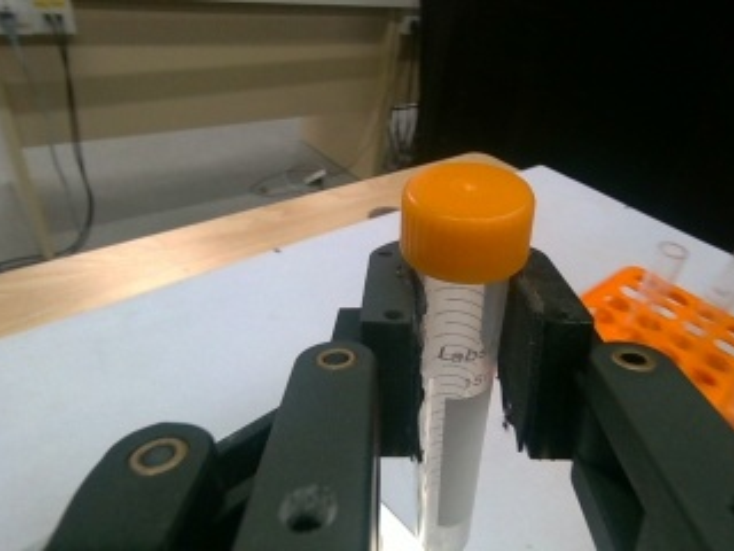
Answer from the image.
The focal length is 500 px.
lens-to-tube at (464, 223) distance: 80 mm.
sensor-to-point (280, 223) distance: 500 mm.
distance the tube at (464, 223) to point (705, 113): 1189 mm.
further back: point (705, 113) or point (129, 95): Point (129, 95).
Euclidean distance point (280, 223) to point (198, 37): 1198 mm.
distance camera to point (700, 416): 58 mm.
camera proximity point (63, 350) vs point (198, 37): Point (63, 350).
camera depth of point (47, 503): 238 mm.
